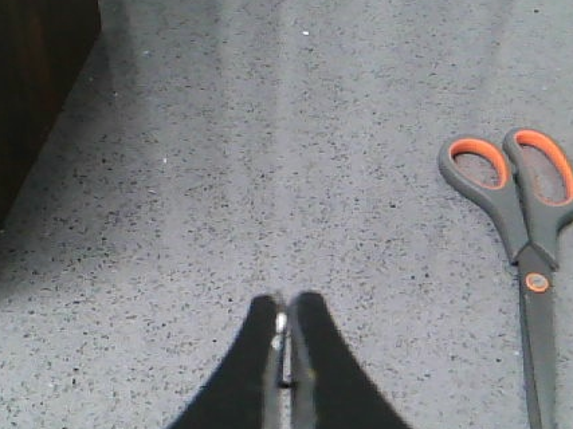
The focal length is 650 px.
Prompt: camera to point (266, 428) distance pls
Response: 7.7 centimeters

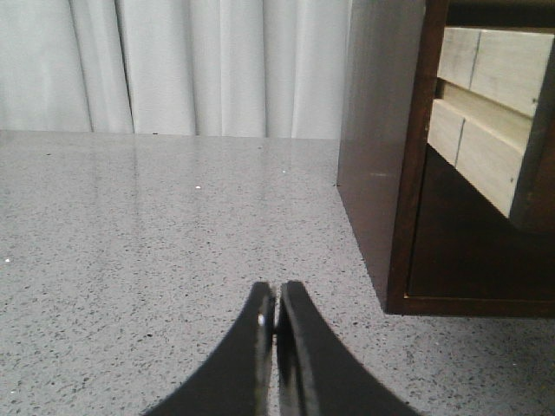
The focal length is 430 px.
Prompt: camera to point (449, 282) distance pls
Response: 27.1 centimeters

